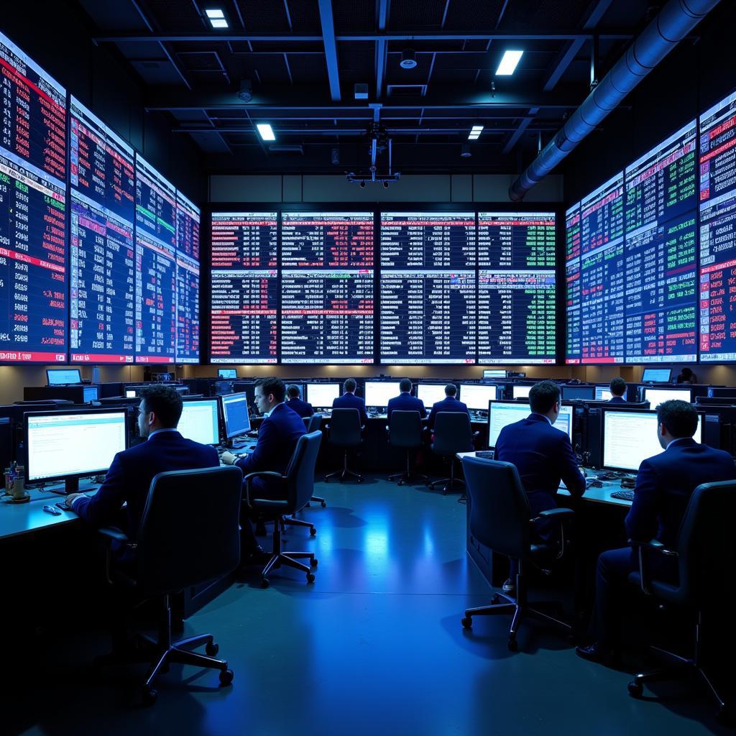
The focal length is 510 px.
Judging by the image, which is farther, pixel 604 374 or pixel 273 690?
pixel 604 374

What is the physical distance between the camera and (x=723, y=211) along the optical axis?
4.44m

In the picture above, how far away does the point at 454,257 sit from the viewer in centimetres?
814

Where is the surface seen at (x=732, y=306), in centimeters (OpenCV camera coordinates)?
(310, -52, 434)

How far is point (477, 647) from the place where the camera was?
93.2 inches

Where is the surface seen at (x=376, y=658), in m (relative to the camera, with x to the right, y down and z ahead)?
(0.04, 1.29, 2.26)

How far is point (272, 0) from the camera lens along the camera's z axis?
15.9 ft

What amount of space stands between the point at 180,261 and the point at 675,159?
6.20m

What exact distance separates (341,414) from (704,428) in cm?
361

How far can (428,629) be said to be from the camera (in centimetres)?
253

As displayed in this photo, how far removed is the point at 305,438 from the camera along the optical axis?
3.03 metres

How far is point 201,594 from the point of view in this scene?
2812 millimetres

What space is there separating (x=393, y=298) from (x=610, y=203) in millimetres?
3307

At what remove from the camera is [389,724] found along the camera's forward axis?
1819 mm

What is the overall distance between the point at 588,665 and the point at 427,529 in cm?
202

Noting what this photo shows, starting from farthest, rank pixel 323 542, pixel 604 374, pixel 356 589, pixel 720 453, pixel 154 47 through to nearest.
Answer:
pixel 604 374, pixel 154 47, pixel 323 542, pixel 356 589, pixel 720 453

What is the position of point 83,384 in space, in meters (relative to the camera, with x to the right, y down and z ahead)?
(-2.44, 0.15, 4.38)

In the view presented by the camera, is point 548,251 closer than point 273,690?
No

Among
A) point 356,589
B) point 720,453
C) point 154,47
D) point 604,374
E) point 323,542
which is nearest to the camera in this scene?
point 720,453

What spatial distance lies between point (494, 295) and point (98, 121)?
5.78m

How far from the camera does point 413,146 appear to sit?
822 cm

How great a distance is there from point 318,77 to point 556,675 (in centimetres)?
653

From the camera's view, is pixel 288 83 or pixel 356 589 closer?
pixel 356 589
